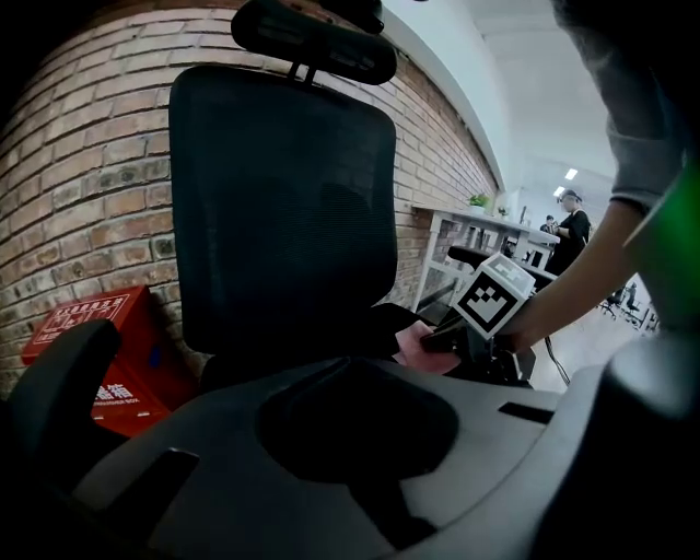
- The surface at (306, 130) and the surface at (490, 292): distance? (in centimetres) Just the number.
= 40.7
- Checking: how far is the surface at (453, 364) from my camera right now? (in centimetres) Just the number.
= 23.6
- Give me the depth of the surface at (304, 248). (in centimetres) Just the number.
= 29.8
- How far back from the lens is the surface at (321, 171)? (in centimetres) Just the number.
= 28.9
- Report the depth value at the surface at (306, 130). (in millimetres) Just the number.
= 259
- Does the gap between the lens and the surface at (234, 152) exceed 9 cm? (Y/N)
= Y
